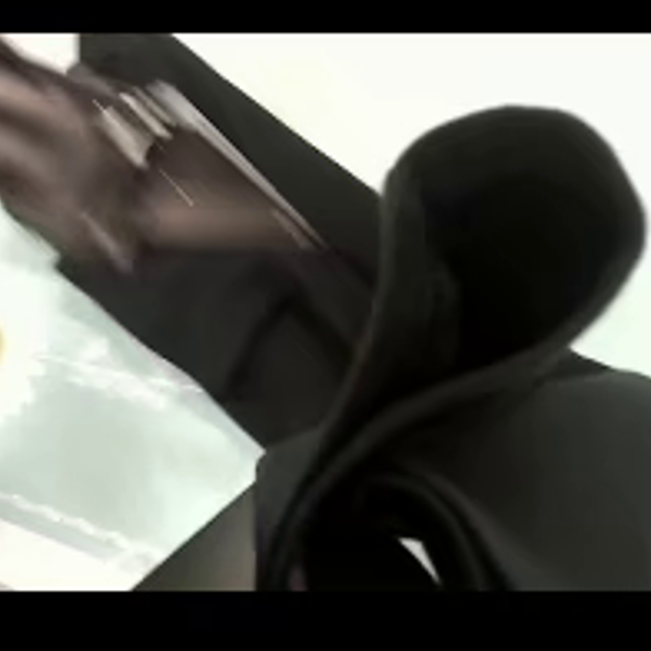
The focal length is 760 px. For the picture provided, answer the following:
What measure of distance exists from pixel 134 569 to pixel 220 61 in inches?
14.08

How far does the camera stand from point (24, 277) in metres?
0.600

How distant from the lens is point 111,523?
0.540 m

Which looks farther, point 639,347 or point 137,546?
point 137,546

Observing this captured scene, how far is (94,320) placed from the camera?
1.841ft

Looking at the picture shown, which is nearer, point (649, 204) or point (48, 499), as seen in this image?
point (649, 204)

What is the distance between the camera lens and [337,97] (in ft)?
1.543

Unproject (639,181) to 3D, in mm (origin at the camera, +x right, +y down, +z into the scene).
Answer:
(152, -70, 387)

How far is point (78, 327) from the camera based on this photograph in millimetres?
569

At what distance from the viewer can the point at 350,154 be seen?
0.463 metres

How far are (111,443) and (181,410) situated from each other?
0.071m

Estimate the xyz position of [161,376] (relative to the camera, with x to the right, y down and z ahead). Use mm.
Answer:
(-115, 36, 524)

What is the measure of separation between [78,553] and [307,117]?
0.354 meters

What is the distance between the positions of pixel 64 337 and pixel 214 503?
0.608 feet

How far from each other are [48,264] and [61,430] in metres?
0.132

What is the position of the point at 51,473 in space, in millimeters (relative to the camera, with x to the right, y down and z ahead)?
(-212, 114, 572)

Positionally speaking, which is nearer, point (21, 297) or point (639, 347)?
point (639, 347)

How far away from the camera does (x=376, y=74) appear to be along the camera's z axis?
1.508 feet

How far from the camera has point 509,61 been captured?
41.9cm

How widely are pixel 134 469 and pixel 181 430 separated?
5.2 centimetres

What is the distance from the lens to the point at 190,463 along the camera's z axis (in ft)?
1.666
